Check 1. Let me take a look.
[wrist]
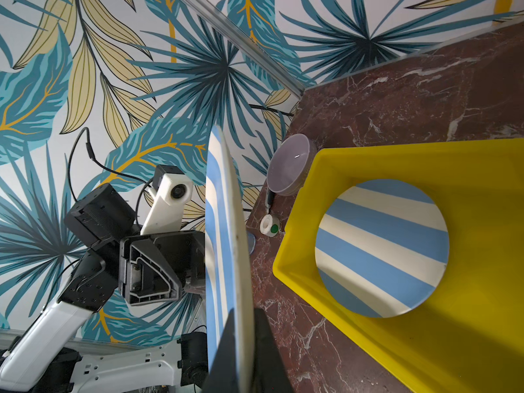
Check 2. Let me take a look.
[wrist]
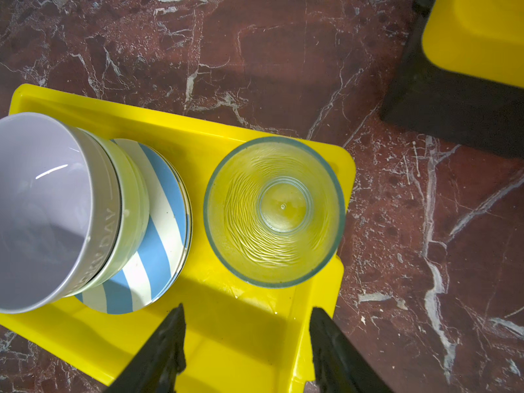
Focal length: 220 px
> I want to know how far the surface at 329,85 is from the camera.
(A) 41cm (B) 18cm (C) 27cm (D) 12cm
C
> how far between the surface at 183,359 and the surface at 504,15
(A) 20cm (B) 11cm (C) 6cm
A
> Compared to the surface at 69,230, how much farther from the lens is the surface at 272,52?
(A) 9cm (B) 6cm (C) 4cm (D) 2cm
B
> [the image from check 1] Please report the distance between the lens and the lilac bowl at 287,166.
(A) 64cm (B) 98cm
A
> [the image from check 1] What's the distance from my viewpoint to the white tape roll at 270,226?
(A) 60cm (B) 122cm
A
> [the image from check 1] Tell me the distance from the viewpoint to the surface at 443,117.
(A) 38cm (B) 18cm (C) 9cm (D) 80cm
A
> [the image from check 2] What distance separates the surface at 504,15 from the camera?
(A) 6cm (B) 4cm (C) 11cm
C
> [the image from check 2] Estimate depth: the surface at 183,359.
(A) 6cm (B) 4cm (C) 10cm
C
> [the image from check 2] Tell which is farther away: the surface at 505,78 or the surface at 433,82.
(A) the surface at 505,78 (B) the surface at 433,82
B
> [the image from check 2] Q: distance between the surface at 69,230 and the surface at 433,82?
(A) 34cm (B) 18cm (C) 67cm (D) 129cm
A
